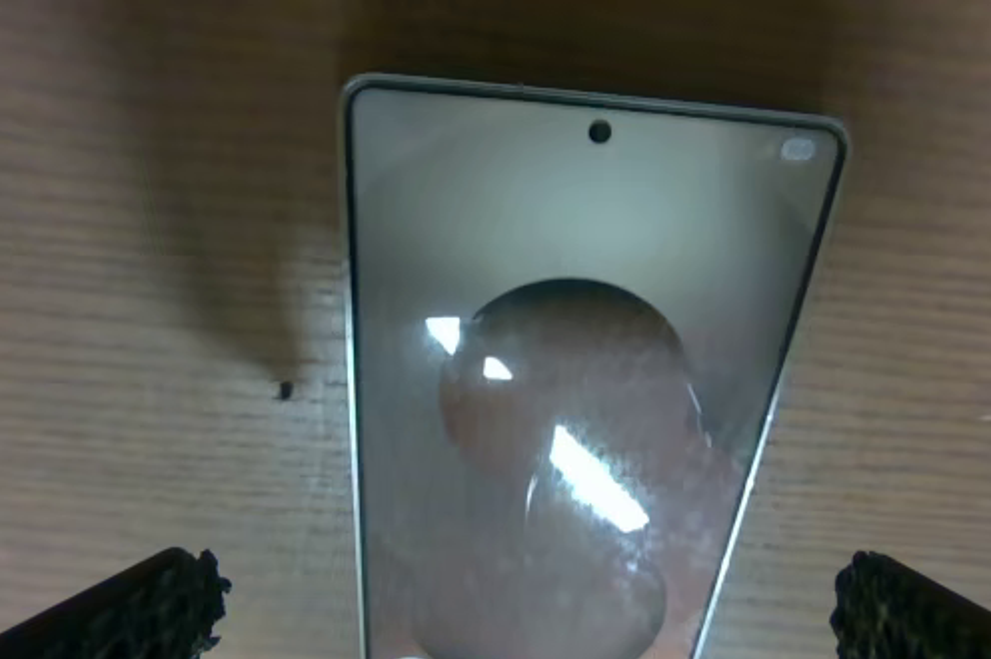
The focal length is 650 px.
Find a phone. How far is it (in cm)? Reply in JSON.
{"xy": [588, 228], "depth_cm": 10.2}
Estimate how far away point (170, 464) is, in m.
0.13
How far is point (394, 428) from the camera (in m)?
0.12
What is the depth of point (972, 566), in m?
0.15
